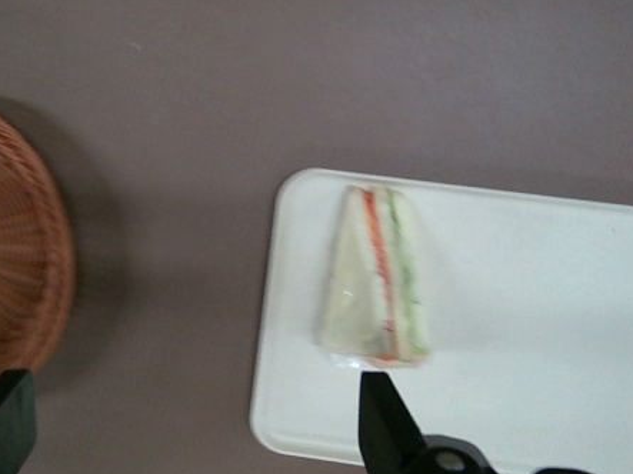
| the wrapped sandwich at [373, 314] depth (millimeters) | 487 |
